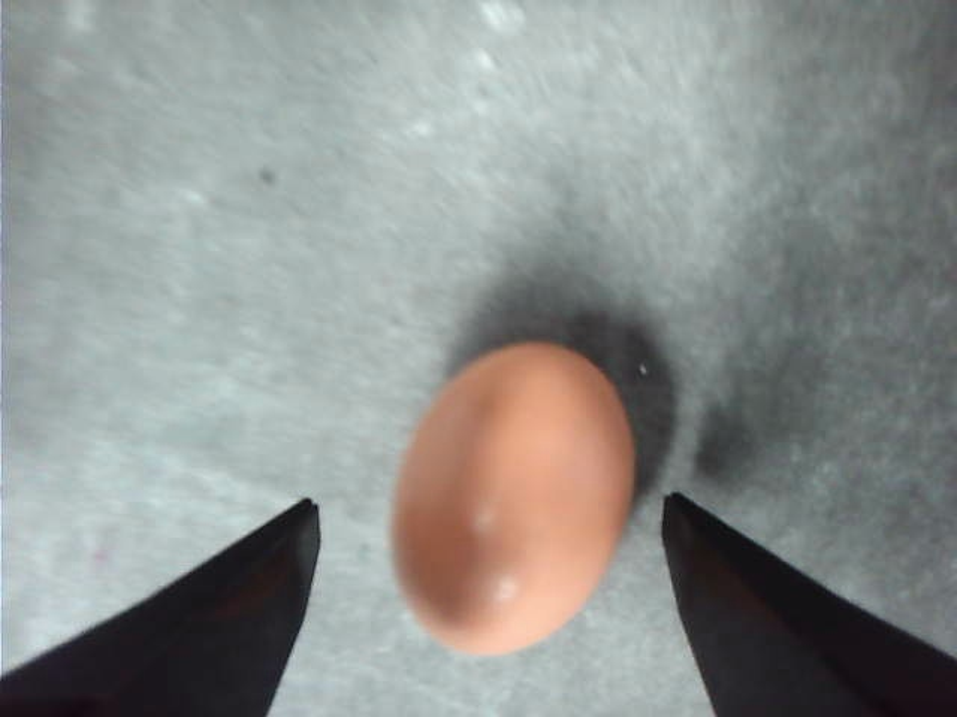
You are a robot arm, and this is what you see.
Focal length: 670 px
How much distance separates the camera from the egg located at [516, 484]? 4.4 inches
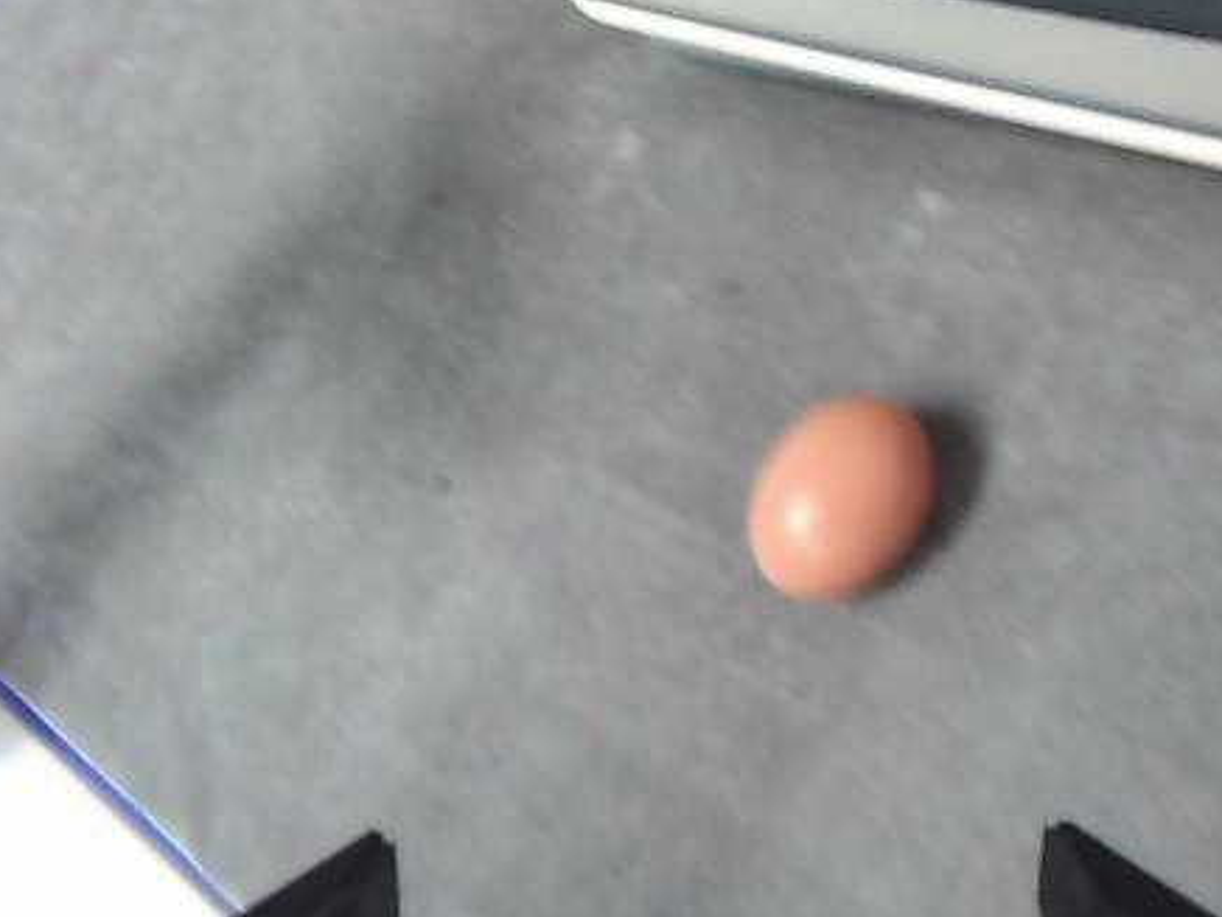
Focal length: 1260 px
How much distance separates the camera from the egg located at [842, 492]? 12.9 inches
